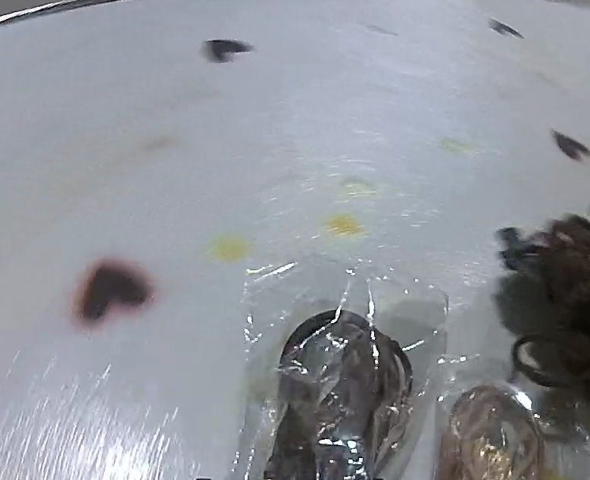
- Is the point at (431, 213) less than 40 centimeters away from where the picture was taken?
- yes
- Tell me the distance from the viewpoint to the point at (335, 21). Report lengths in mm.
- It's roughly 400 millimeters from the lens.
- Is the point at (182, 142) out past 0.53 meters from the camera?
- no
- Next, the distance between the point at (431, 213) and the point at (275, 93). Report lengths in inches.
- 4.5 inches
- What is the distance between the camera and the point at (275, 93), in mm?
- I'd estimate 317 millimeters.
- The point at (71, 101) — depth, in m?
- It's roughly 0.293 meters from the lens.
